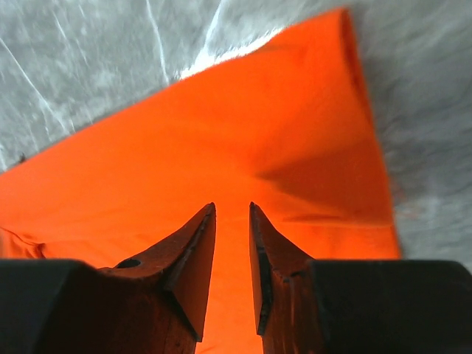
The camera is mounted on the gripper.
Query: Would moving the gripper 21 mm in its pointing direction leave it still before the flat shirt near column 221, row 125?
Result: yes
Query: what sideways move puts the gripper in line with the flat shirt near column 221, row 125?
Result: Roughly 6 mm to the left.
